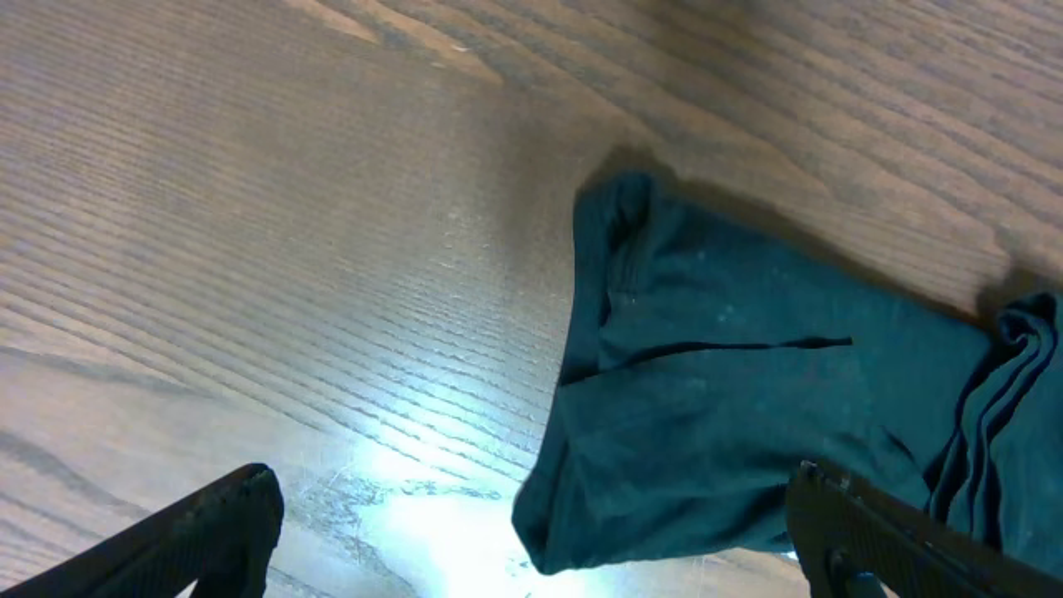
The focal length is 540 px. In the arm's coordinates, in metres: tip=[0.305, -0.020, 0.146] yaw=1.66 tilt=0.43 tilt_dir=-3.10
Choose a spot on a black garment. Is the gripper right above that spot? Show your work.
Black garment: pixel (751, 364)
Going straight down, the gripper lands at: (526, 364)
Error right in the picture: about 0.104 m
Error up in the picture: about 0.002 m
Picture right, in the arm's axes = (cos(yaw), sin(yaw)) = (cos(1.66), sin(1.66)) = (-0.089, 0.996)
Picture up, in the arm's axes = (-sin(yaw), cos(yaw)) = (-0.996, -0.089)
Move = error right * picture right + error up * picture up = 0.104 * (-0.089, 0.996) + 0.002 * (-0.996, -0.089) = (-0.011, 0.103) m
New position = tip + move = (0.305, -0.020) + (-0.011, 0.103) = (0.294, 0.083) m
Distance to move = sqrt((-0.011)^2 + 0.103^2) = 0.104 m
Lined up (within 0.02 m)? 0.104 >= 0.02, so no
